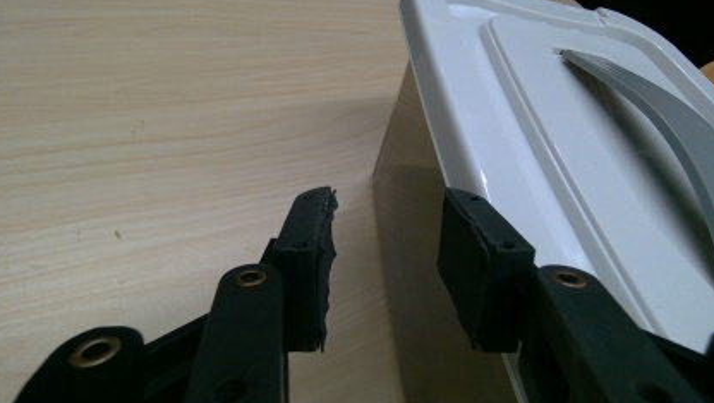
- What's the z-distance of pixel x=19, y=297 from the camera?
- 0.175 m
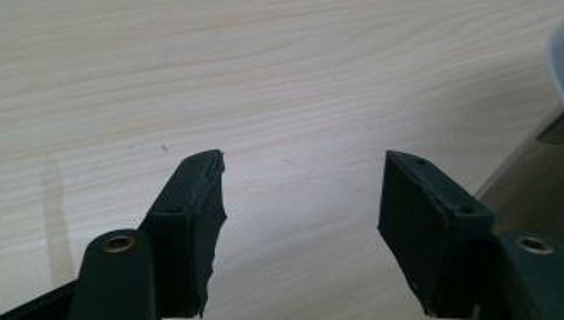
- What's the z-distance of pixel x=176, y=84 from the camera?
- 0.241 m
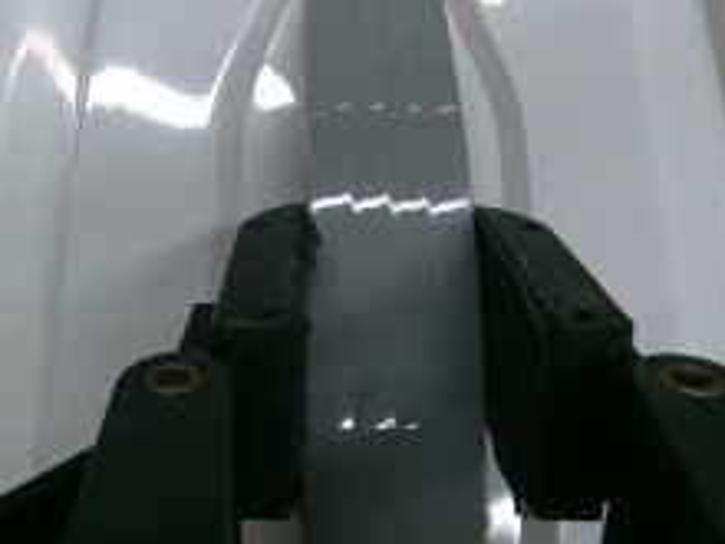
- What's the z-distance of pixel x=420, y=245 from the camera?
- 0.090 m
